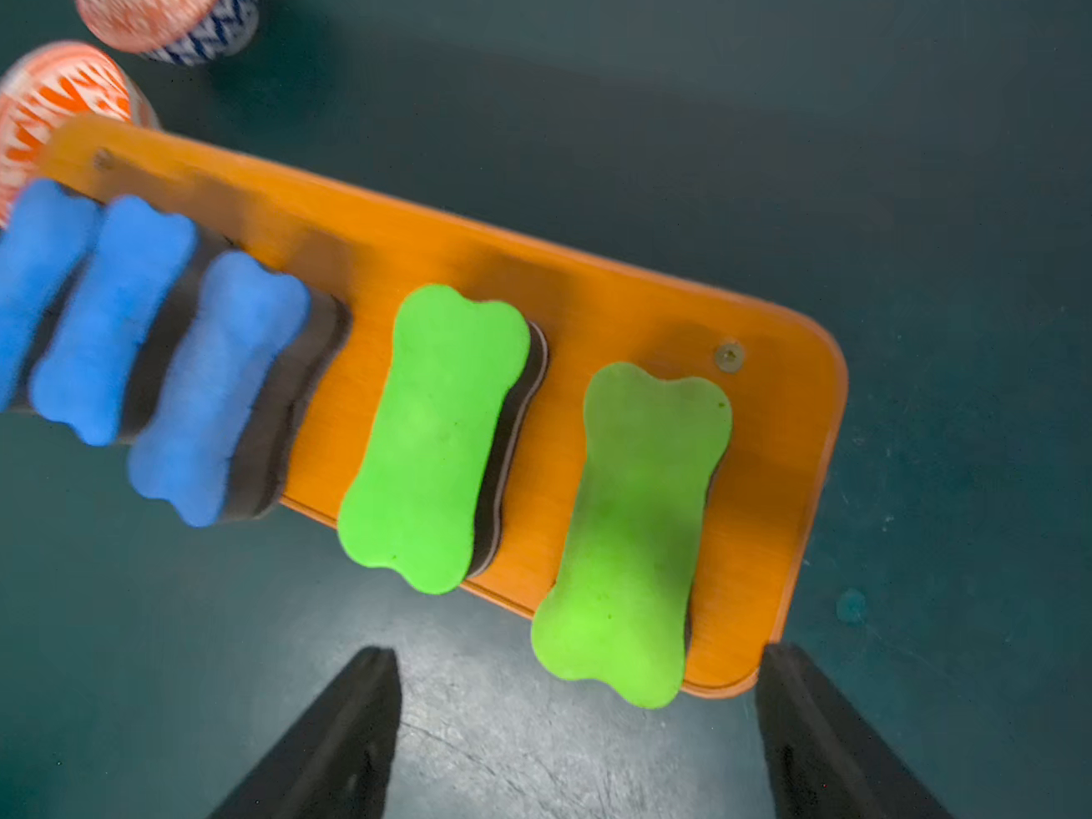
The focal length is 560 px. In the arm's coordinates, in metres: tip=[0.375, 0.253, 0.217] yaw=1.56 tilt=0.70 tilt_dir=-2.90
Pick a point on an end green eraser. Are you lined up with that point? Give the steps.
End green eraser: pixel (630, 538)
Going straight down, the gripper lands at: (613, 640)
Offset right in the picture ≈ 0.005 m
Offset up in the picture ≈ 0.021 m
Picture right, in the arm's axes = (cos(yaw), sin(yaw)) = (cos(1.56), sin(1.56)) = (0.011, 1.000)
Picture up, in the arm's axes = (-sin(yaw), cos(yaw)) = (-1.000, 0.011)
Move = offset right × picture right + offset up × picture up = 0.005 × (0.011, 1.000) + 0.021 × (-1.000, 0.011) = (-0.021, 0.005) m
Target = tip + move = (0.375, 0.253) + (-0.021, 0.005) = (0.354, 0.258) m
Length of the move = √((-0.021)² + 0.005²) = 0.022 m
Lined up (within 0.02 m)? 0.022 ≥ 0.02, so no
